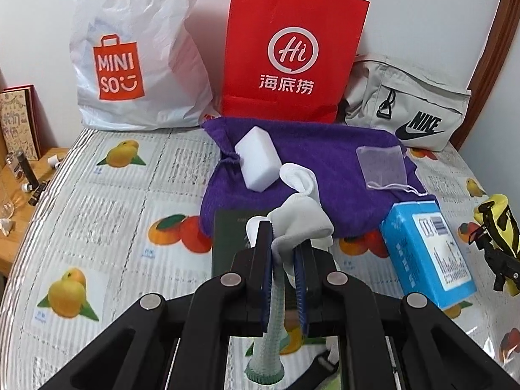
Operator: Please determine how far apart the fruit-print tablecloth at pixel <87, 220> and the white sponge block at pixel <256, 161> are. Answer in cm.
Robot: 24.9 centimetres
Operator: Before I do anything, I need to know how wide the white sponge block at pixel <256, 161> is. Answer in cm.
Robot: 5.6 centimetres
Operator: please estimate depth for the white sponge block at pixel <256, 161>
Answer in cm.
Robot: 34.9 centimetres
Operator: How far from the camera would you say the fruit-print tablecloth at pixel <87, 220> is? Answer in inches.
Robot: 10.4 inches
